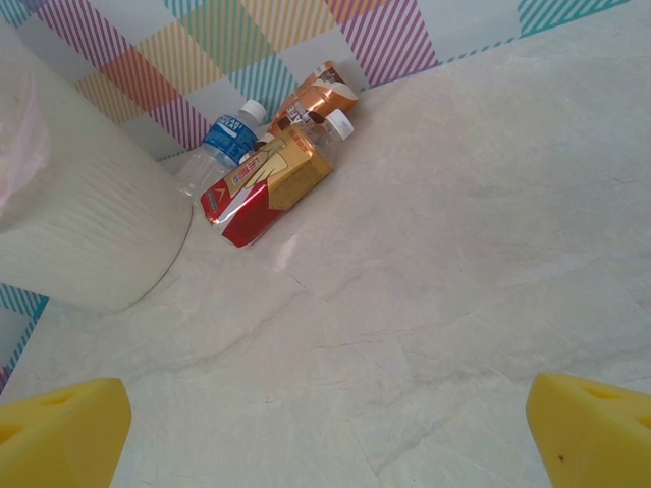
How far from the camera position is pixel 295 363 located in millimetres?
354

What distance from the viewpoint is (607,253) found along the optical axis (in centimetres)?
27.1

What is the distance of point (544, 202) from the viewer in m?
0.310

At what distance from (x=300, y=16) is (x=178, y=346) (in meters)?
0.394

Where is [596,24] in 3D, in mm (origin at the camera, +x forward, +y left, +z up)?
(367, -248, 200)

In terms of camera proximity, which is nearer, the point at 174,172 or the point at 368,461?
the point at 368,461

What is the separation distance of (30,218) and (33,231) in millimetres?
17

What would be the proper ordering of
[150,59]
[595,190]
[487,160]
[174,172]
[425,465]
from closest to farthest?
1. [425,465]
2. [595,190]
3. [487,160]
4. [150,59]
5. [174,172]

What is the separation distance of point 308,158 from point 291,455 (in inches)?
10.70

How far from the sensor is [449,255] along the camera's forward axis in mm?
330

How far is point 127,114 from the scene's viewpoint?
0.633m

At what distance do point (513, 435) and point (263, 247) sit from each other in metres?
0.299

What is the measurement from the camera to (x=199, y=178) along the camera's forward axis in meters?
0.487

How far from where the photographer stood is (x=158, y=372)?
17.26 inches

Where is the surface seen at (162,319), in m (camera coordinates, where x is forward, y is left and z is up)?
(0.480, 0.197, -0.091)

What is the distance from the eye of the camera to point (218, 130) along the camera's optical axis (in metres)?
0.503

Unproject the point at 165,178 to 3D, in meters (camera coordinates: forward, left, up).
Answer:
(0.533, 0.215, 0.087)

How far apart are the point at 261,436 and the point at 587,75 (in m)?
0.417

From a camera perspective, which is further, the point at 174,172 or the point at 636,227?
the point at 174,172

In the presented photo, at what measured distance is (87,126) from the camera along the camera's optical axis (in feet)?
1.407

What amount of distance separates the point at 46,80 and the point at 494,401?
0.496m

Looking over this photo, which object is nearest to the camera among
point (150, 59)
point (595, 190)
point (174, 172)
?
point (595, 190)

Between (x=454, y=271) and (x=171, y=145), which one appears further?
(x=171, y=145)
